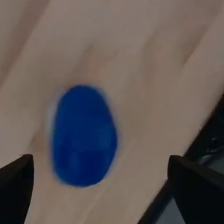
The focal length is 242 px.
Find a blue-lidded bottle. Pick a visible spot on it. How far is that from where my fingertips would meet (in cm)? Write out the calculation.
Where the fingertips would meet: at (105, 167), depth: about 11.0 cm
Blue-lidded bottle: at (82, 135), depth: about 13.7 cm
Forward = object depth - fingertip depth = 13.7 - 11.0 = 2.7 cm
Right of the fingertips: about -1.0 cm
Down from the fingertips: about -1.3 cm
Straight-line distance = sqrt(forward^2 + right^2 + down^2) = sqrt(2.7^2 + (-1.0)^2 + (-1.3)^2) = 3.2 cm
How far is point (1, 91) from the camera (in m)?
0.212
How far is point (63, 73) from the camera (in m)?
0.218
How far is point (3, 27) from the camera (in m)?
0.200
